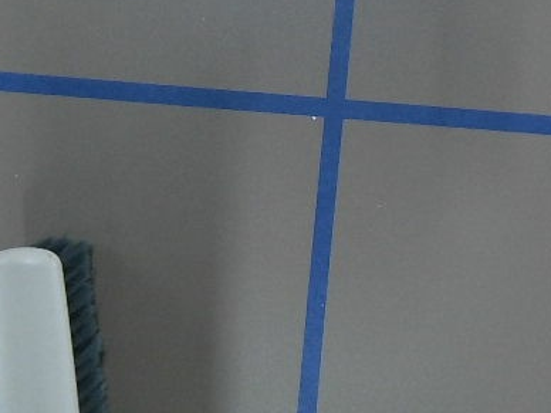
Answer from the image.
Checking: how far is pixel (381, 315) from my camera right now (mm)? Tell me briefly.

Pixel (381, 315) sits 341 mm from the camera.

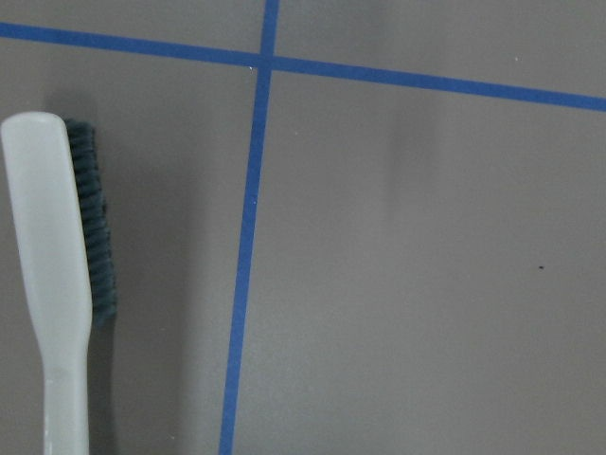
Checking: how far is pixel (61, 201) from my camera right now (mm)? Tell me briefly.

Pixel (61, 201) sits 268 mm from the camera.

